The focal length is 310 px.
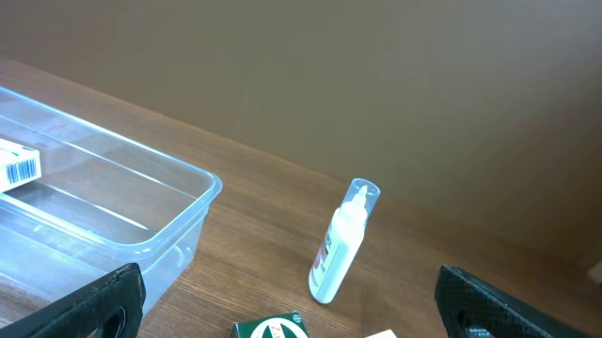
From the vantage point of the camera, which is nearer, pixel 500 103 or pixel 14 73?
pixel 500 103

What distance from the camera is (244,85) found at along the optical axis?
0.59 m

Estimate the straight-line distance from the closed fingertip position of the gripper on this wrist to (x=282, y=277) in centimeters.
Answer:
27.1

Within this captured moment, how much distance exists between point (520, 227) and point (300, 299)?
52.1 centimetres

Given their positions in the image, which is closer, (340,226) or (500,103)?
(340,226)

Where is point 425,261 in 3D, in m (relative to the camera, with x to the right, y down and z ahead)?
(0.196, 0.144, 0.467)

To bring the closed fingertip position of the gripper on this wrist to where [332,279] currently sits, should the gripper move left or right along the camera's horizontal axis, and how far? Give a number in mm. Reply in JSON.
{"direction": "right", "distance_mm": 36}

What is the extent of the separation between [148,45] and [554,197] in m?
0.83

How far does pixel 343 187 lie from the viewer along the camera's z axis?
612 mm

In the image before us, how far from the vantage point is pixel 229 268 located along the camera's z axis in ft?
1.11

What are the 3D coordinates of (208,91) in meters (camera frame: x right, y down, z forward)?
(-0.180, -0.153, 0.610)

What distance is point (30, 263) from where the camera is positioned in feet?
0.77

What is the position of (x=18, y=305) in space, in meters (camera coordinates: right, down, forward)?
(-0.220, 0.109, 0.238)

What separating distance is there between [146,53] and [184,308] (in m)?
0.52

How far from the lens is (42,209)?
33.0 cm

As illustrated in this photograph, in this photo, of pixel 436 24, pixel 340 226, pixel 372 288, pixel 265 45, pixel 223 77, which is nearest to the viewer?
pixel 340 226

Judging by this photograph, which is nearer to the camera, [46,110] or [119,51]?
[46,110]

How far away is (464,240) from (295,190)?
0.33m

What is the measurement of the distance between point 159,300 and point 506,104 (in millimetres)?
586

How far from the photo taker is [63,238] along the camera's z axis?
8.02 inches

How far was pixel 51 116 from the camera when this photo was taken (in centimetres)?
32.2

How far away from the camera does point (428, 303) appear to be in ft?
1.26

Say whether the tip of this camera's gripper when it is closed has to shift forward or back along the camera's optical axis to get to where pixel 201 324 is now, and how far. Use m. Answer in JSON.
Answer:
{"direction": "forward", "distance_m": 0.176}

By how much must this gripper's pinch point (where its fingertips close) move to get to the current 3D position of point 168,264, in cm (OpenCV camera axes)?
(-11.8, 5.3, 18.3)

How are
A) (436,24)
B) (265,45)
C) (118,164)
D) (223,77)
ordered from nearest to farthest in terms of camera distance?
(118,164), (436,24), (265,45), (223,77)

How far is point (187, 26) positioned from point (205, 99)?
5.34 inches

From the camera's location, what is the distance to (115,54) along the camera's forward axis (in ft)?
2.02
